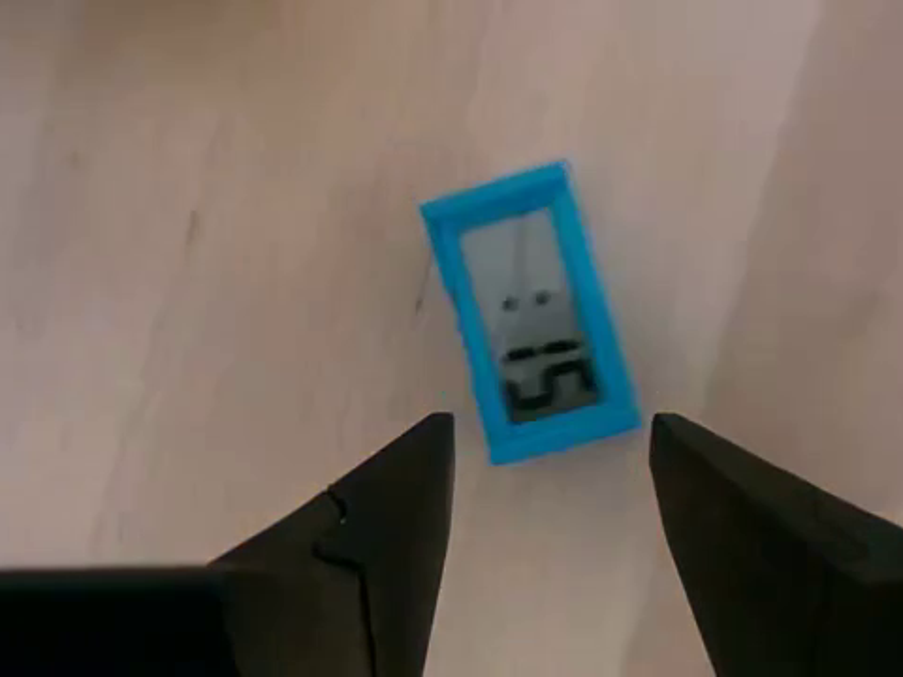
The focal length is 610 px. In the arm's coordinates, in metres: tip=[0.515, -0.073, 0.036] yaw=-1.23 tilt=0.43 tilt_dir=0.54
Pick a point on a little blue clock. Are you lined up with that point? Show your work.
Little blue clock: pixel (529, 339)
Where the gripper would land: (562, 426)
Error right in the picture ≈ -0.008 m
Error up in the picture ≈ 0.020 m
Picture right, in the arm's axes = (cos(yaw), sin(yaw)) = (cos(-1.23), sin(-1.23)) = (0.334, -0.942)
Picture up, in the arm's axes = (-sin(yaw), cos(yaw)) = (0.942, 0.334)
Move = error right × picture right + error up × picture up = -0.008 × (0.334, -0.942) + 0.020 × (0.942, 0.334) = (0.016, 0.014) m
New position = tip + move = (0.515, -0.073) + (0.016, 0.014) = (0.531, -0.059) m
Length of the move = √(0.016² + 0.014²) = 0.021 m
Lined up (within 0.02 m)? 0.021 ≥ 0.02, so no
